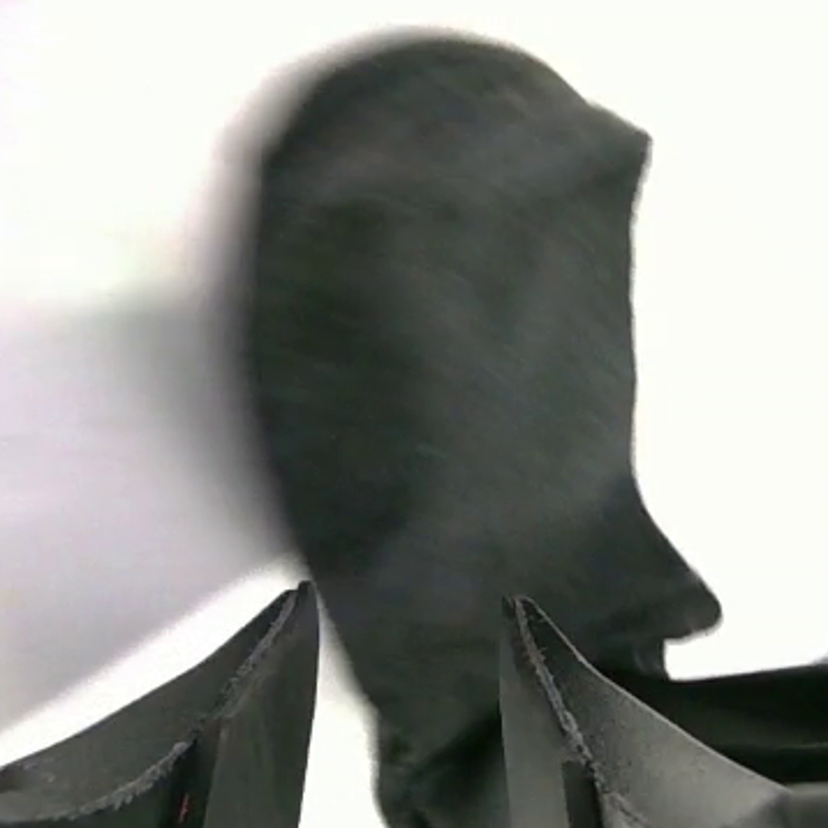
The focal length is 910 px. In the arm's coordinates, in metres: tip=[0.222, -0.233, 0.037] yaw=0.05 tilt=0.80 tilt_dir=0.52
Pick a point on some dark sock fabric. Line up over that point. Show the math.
Dark sock fabric: at (438, 290)
Spot straight below the gripper: (309, 539)
Error right in the picture ≈ 0.026 m
Error up in the picture ≈ 0.043 m
Picture right, in the arm's axes = (cos(yaw), sin(yaw)) = (cos(0.05), sin(0.05)) = (0.999, 0.050)
Picture up, in the arm's axes = (-sin(yaw), cos(yaw)) = (-0.050, 0.999)
Move = error right * picture right + error up * picture up = 0.026 * (0.999, 0.050) + 0.043 * (-0.050, 0.999) = (0.024, 0.044) m
New position = tip + move = (0.222, -0.233) + (0.024, 0.044) = (0.246, -0.189) m
Length of the move = sqrt(0.024^2 + 0.044^2) = 0.050 m
Lined up before the move (within 0.02 m)? 0.050 >= 0.02, so no
